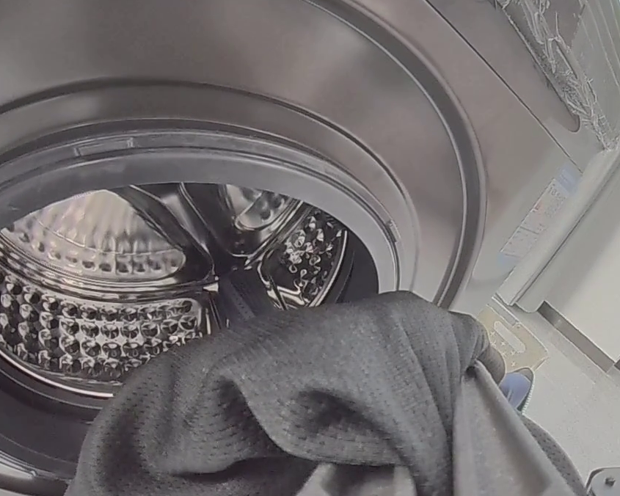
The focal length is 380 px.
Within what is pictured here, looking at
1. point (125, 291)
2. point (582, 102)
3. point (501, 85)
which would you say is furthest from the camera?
point (125, 291)

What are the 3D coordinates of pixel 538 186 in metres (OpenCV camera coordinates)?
(0.190, -0.046, 0.280)

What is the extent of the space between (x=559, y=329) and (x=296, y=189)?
97.10 inches

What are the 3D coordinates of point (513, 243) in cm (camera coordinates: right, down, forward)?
(18.7, 0.1, 32.6)

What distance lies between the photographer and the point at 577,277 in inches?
75.60

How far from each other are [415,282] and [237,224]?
0.345 m

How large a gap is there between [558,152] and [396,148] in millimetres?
166

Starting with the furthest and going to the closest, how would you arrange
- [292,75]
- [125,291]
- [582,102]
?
[125,291]
[582,102]
[292,75]

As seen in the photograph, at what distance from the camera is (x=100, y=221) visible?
487 millimetres

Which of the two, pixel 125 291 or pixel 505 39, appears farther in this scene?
pixel 125 291

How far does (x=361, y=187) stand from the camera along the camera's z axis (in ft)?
0.672

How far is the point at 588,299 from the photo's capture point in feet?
6.200

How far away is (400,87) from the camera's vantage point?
17.0cm

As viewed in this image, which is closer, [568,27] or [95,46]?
[95,46]

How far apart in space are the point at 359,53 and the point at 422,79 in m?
0.038

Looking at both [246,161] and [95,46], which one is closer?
[95,46]

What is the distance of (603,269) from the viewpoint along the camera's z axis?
71.45 inches

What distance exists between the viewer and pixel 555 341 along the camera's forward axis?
2.003 metres

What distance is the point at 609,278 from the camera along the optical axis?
5.889ft

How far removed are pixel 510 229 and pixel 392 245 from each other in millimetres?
132

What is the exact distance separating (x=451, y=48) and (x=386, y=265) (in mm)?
148

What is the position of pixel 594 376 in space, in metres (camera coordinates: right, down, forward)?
(1.595, 0.859, 1.845)

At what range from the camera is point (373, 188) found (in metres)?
0.214
